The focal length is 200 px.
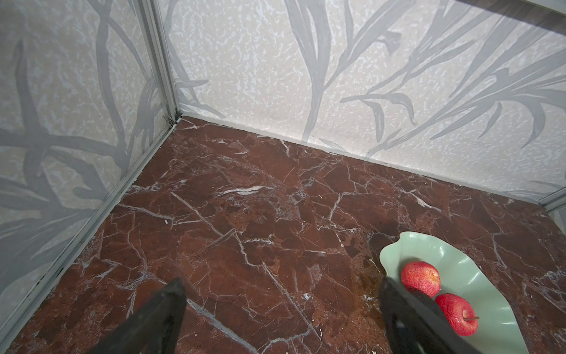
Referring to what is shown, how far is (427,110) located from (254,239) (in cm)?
51.4

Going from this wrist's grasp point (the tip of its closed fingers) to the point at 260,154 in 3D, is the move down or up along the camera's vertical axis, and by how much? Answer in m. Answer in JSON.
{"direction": "up", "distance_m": 0.103}

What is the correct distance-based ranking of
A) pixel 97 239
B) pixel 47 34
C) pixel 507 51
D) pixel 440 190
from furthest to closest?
pixel 440 190
pixel 507 51
pixel 97 239
pixel 47 34

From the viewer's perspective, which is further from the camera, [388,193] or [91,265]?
[388,193]

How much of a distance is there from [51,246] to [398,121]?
76.7 centimetres

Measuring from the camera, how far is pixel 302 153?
0.547 metres

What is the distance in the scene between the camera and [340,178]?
0.517m

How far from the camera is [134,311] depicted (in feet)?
0.927

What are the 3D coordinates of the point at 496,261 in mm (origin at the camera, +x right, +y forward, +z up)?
(497, 457, -184)

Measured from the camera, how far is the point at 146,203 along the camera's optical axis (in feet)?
1.246

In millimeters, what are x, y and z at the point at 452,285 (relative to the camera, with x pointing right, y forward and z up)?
(323, 374, -193)

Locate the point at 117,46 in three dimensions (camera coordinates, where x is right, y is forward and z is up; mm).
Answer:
(-312, 374, 229)

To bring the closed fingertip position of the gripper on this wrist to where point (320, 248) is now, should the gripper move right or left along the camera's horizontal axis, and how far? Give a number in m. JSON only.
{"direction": "right", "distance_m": 0.077}

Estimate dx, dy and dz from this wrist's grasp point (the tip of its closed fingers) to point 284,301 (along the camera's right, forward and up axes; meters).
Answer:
(0.006, 0.233, -0.142)

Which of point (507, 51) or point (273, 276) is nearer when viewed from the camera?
point (273, 276)

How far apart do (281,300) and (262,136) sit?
378mm

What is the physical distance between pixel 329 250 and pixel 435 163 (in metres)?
0.468

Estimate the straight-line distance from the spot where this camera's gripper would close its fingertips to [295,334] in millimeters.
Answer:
273

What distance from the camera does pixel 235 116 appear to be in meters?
0.577

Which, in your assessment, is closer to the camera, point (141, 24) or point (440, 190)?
point (141, 24)

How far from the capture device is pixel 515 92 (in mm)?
448

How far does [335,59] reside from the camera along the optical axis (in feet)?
1.467

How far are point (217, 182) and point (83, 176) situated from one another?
0.771ft

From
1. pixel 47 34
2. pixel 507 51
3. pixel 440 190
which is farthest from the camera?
pixel 440 190

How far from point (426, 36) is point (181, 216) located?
1.927 feet

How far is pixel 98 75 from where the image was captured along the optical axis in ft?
1.155

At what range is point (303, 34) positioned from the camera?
42.1cm
